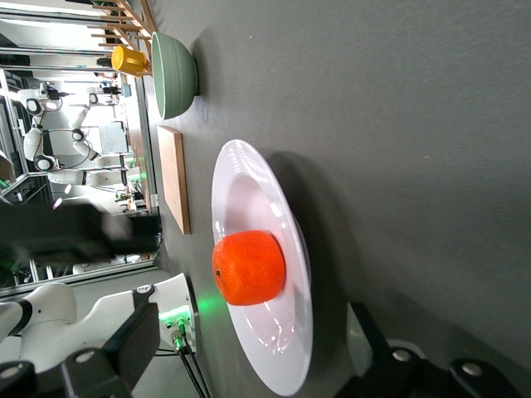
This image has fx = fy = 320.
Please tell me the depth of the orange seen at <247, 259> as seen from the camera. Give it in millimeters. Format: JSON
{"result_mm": 265}
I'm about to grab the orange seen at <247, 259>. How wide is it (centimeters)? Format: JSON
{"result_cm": 6.3}
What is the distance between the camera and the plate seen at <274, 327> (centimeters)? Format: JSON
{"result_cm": 29.3}
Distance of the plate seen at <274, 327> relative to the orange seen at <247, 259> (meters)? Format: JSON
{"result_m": 0.077}
